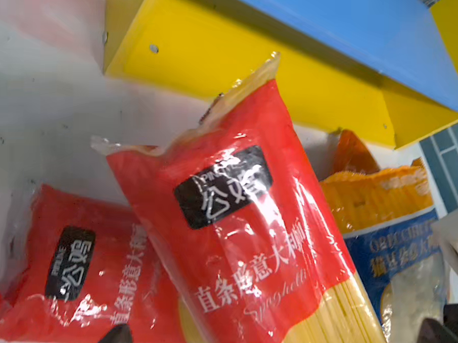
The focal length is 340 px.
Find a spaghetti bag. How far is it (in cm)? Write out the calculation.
Pixel: (226, 196)
Endpoints: (184, 298), (336, 225)
Size in the image = √((336 - 184)² + (298 - 225)²) = 169 px
Actual size ≈ 7.5 cm
Distance = focal length × actual size / size in the image = 340 × 7.5 / 169 = 15.1 cm
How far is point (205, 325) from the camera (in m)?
0.154
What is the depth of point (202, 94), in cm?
37.1
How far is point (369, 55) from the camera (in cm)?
36.0
